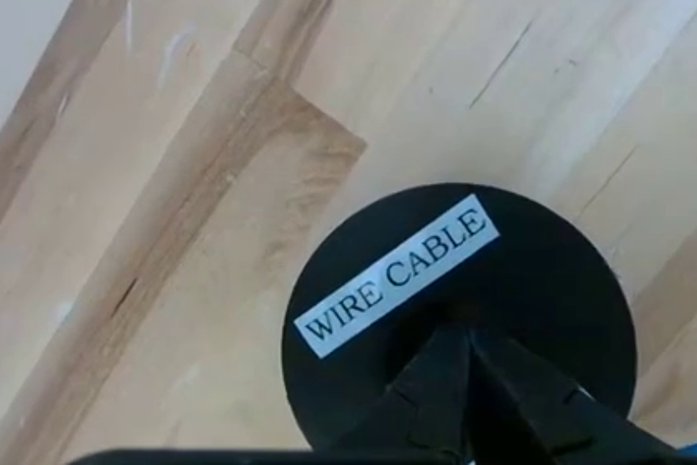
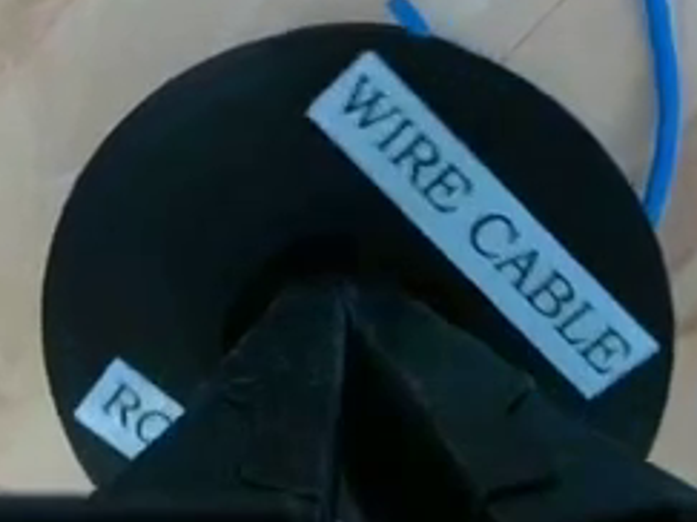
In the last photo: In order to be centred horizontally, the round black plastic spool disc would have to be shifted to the right.
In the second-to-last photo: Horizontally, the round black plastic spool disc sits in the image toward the right.
